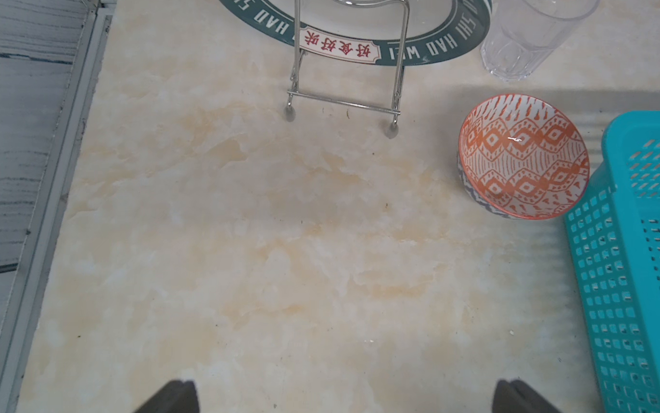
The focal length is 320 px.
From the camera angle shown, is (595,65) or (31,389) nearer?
(31,389)

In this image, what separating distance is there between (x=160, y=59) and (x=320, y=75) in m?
0.183

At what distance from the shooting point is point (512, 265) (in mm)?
307

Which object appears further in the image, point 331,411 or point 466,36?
point 331,411

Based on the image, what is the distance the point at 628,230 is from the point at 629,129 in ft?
0.251

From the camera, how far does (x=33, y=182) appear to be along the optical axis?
14.21 inches

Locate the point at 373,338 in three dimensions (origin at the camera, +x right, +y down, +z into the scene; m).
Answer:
(0.039, 0.110, 0.287)

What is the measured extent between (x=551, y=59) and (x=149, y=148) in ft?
1.524

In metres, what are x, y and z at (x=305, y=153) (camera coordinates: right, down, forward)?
(-0.025, -0.051, 0.339)

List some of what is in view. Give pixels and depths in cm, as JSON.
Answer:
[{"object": "orange-patterned bowl", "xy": [523, 156], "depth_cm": 32.5}]

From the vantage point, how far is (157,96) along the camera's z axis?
357mm

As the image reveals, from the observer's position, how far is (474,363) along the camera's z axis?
0.925 feet

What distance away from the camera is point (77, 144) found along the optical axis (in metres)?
0.366

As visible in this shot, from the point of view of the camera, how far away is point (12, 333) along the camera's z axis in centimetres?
31.6

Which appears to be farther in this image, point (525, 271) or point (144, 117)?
point (144, 117)

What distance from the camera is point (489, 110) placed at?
306mm

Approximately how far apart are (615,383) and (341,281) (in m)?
0.227

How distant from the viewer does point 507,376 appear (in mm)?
279
